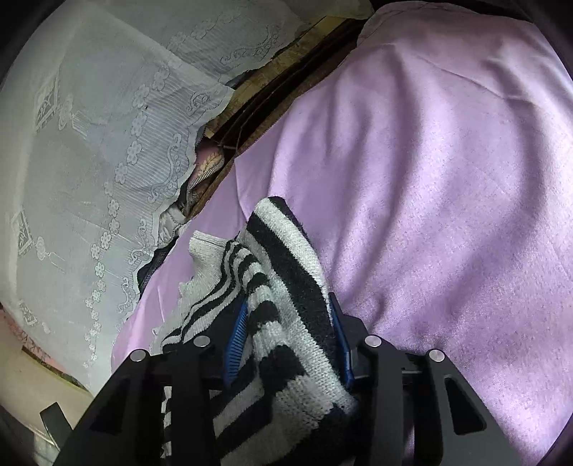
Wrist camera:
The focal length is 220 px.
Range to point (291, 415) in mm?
61 mm
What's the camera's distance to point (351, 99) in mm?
163 mm
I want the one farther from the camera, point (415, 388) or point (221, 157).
Point (221, 157)
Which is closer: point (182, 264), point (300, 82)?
Point (182, 264)
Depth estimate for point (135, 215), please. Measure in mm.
447 mm
